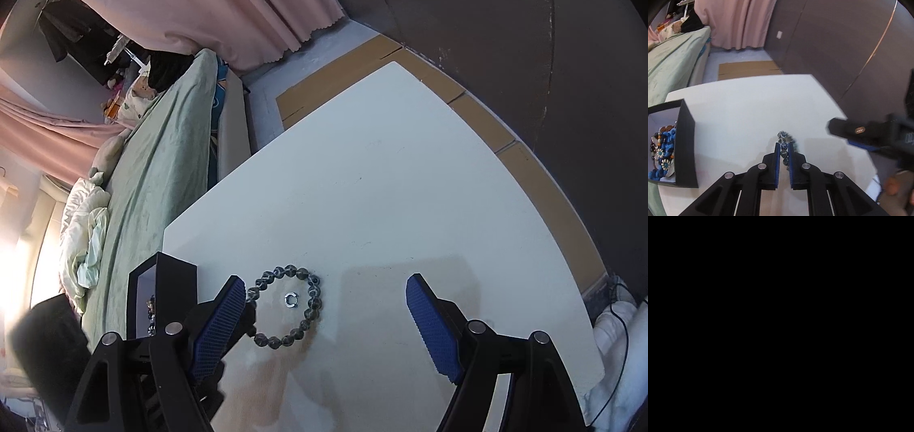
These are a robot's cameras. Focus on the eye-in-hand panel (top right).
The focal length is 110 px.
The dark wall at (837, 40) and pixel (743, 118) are 706 millimeters apart.
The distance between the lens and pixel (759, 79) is 269 millimeters.
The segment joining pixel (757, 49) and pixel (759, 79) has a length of 1527 millimeters.
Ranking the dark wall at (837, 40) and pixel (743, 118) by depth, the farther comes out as the dark wall at (837, 40).
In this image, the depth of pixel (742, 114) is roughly 191 millimeters.
